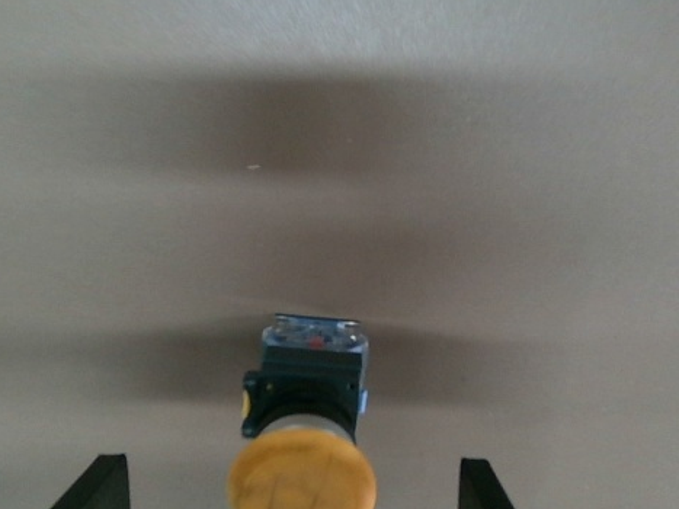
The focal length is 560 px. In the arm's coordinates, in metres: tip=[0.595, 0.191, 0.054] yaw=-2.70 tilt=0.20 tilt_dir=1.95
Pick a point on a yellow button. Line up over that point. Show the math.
Yellow button: pixel (301, 496)
Spot straight below the gripper: (299, 473)
Offset right in the image ≈ 0.002 m
Offset up in the image ≈ 0.011 m, ignoring height (the point only appears below the landing spot because of the viewpoint)
Image right, in the arm's axes = (cos(yaw), sin(yaw)) = (cos(-2.70), sin(-2.70)) = (-0.904, -0.427)
Image up, in the arm's axes = (-sin(yaw), cos(yaw)) = (0.427, -0.904)
Move = offset right × image right + offset up × image up = 0.002 × (-0.904, -0.427) + 0.011 × (0.427, -0.904) = (0.003, -0.011) m
Goal = tip + move = (0.595, 0.191) + (0.003, -0.011) = (0.598, 0.180) m
Length of the move = √(0.003² + (-0.011)²) = 0.011 m
Lined up to begin with (within 0.02 m)? 0.011 < 0.02, so yes
